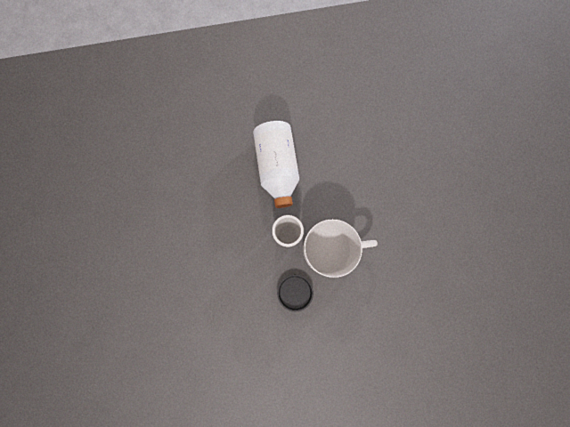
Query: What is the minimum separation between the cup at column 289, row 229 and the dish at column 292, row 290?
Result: 2.0 in
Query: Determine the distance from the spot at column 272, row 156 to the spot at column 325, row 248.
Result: 7.2 in
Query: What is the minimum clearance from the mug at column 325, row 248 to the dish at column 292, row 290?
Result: 0.8 in
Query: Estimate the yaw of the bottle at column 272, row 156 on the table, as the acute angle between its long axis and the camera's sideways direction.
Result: 81 degrees
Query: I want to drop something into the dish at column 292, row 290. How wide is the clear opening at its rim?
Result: 2.2 in
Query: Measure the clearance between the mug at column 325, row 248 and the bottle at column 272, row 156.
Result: 2.1 in
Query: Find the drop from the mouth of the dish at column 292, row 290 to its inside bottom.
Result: 0.3 in
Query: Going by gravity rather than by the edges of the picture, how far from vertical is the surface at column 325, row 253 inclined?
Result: 90 degrees
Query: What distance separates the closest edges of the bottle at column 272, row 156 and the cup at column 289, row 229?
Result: 0.9 in
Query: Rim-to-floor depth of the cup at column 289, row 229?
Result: 2.4 in
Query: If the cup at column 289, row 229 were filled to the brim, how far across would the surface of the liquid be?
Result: 1.6 in
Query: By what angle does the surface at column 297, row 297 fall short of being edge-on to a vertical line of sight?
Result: 90 degrees
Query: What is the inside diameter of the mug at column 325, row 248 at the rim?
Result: 3.4 in
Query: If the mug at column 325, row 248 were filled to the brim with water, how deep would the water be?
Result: 2.7 in
